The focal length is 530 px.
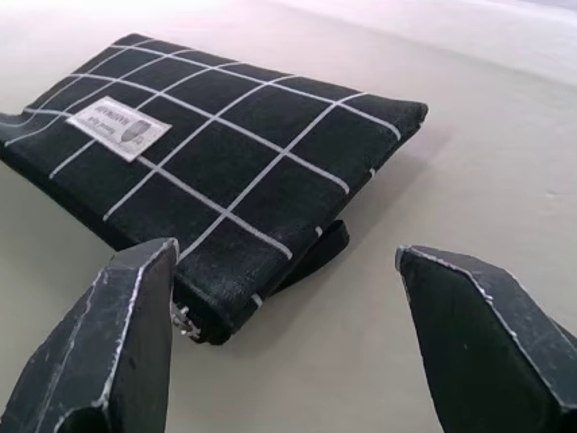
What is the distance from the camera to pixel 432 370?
9.1cm

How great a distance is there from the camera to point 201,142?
211 mm

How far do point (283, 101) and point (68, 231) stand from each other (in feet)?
0.352

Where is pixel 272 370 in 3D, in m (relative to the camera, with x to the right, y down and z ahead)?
(-0.005, 0.046, 0.160)

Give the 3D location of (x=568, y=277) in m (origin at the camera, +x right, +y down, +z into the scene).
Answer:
(0.082, 0.018, 0.162)

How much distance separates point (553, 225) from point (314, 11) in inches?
7.29

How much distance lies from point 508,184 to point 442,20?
0.118 m

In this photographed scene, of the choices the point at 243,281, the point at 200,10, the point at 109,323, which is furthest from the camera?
the point at 200,10

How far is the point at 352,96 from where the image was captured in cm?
21.5

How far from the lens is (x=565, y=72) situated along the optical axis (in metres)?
0.227

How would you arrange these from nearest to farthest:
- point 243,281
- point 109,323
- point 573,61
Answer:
1. point 109,323
2. point 243,281
3. point 573,61

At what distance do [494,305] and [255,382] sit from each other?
99 millimetres

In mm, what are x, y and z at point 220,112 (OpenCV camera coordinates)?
(-29, -44, 221)

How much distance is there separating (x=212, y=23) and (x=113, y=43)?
0.196 ft

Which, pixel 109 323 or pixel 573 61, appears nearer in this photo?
pixel 109 323

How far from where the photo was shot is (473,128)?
21.1cm

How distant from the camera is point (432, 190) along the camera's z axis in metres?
0.195

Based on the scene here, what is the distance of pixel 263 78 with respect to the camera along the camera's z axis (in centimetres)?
23.6

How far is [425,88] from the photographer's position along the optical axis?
9.20 inches

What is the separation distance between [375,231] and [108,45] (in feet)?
0.744

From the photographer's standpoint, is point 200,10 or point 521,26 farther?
point 200,10

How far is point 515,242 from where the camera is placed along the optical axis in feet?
0.571
